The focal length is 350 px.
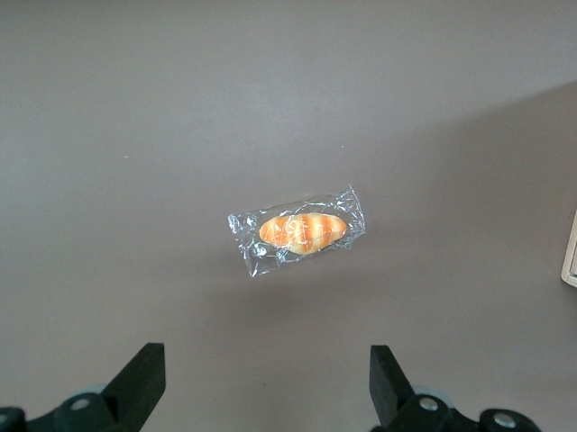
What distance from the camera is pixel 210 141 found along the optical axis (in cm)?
53.9

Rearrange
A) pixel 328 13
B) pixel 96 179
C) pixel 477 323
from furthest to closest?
1. pixel 477 323
2. pixel 96 179
3. pixel 328 13

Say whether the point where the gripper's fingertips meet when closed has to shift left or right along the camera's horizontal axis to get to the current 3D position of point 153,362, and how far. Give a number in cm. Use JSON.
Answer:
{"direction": "left", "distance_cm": 4.2}

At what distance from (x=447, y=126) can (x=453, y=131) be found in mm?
13

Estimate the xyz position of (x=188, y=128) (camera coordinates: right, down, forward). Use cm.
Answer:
(-15.7, -14.2, 53.5)

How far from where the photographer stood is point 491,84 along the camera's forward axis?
0.531 metres

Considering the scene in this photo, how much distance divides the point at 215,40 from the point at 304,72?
13.9 centimetres

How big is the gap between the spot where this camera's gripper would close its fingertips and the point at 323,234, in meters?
0.378

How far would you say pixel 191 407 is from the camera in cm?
61.1

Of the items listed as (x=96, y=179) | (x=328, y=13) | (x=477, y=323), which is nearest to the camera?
(x=328, y=13)

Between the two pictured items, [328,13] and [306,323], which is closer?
[328,13]

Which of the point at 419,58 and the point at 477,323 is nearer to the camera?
the point at 419,58

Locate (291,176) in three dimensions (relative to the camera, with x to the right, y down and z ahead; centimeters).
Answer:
(0.1, -6.9, 54.9)

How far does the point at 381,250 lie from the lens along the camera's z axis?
0.570 m

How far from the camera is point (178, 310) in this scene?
0.582 meters

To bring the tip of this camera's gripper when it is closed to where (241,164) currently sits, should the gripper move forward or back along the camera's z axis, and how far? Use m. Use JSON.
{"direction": "forward", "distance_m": 0.382}

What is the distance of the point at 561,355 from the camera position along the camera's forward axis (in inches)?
23.70

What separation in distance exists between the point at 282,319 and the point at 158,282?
21.4 centimetres

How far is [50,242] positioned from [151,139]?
9.42 inches

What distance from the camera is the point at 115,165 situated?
1.781ft

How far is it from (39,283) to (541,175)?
833 millimetres

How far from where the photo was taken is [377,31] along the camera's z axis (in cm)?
51.7

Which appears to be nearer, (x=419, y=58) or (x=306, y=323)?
(x=419, y=58)

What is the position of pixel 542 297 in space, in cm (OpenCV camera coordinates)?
(42.4, 12.9, 58.6)

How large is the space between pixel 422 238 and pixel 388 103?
223 millimetres

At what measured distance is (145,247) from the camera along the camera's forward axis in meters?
0.564

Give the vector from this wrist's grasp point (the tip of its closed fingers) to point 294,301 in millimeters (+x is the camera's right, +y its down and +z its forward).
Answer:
(18, 83, 418)
